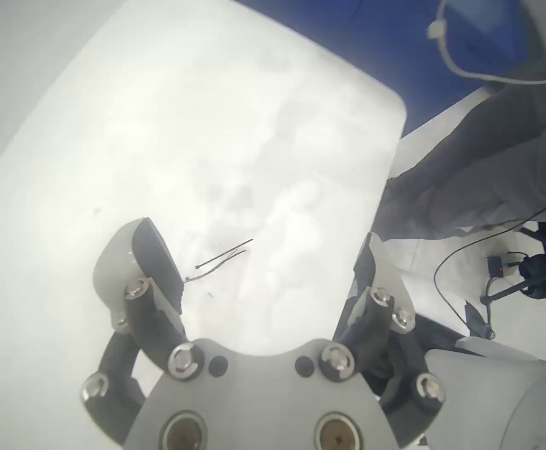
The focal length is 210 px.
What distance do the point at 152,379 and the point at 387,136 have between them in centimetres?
57.9

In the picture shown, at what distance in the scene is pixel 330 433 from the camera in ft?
0.152

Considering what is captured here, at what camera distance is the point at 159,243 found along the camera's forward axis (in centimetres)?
10.6

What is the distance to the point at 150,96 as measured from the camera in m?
0.326

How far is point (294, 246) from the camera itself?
33.8 centimetres

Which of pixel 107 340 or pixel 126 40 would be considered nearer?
pixel 107 340

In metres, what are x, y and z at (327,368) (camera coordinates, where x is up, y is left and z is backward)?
(-0.041, -0.018, -0.056)

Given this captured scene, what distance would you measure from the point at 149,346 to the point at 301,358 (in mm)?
50

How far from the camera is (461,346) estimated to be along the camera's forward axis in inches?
14.58

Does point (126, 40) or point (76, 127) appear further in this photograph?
point (126, 40)

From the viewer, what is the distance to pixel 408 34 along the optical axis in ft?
1.230

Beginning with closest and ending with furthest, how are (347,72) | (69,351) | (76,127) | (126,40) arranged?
(69,351)
(76,127)
(126,40)
(347,72)

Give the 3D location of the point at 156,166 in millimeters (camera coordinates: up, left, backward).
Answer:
(91, 170, -315)

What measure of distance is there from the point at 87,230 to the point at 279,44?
0.470 m

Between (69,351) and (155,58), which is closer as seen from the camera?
(69,351)

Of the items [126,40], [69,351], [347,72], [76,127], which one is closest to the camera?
[69,351]

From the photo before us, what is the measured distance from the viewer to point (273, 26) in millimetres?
384

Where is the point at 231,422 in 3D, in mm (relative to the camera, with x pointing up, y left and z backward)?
(-49, 8, -48)

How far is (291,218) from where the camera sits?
0.344 m

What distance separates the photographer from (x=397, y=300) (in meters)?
0.080

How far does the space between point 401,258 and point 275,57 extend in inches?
49.35

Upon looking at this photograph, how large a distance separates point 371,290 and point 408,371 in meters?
0.029

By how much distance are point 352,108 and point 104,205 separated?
0.469m
